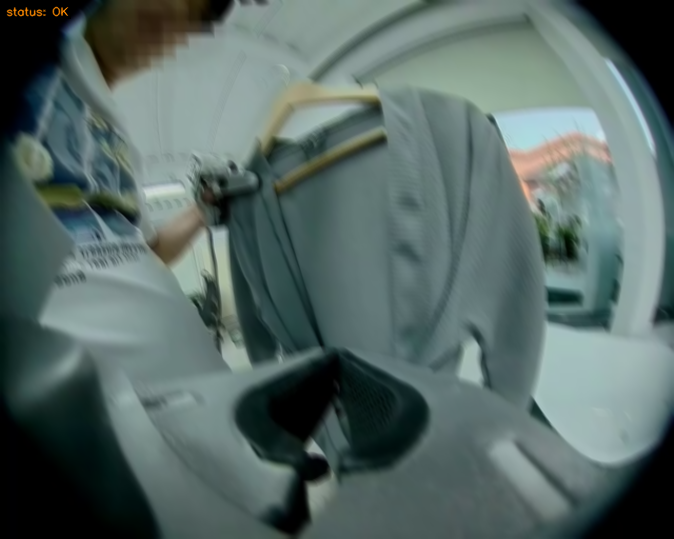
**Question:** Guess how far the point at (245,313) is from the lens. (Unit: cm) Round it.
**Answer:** 29 cm

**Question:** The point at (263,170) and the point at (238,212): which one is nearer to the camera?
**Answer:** the point at (263,170)

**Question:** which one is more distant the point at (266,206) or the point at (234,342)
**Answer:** the point at (234,342)

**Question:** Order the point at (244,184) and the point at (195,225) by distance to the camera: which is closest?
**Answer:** the point at (244,184)

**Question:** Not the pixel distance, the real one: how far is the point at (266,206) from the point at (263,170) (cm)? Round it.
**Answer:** 6 cm

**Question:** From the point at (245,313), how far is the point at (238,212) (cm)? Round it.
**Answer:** 20 cm

